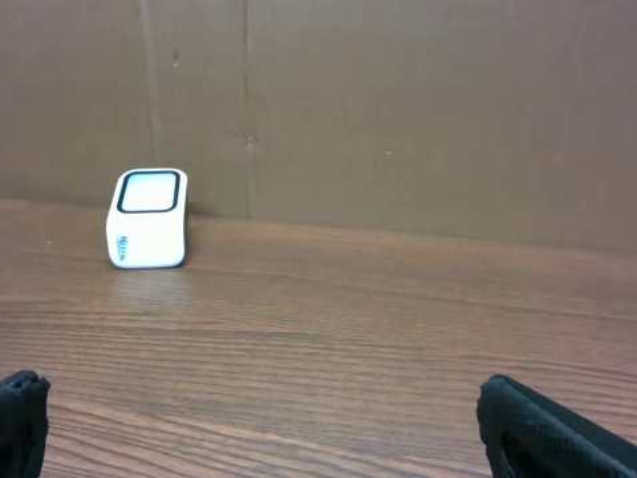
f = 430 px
Query: So is the scanner near 147,219 left of the fingers, or right of them?
Result: My answer: left.
Query: How far forward of the tool tip is the scanner near 147,219, along the tool axis?
Result: Looks like 391 mm.
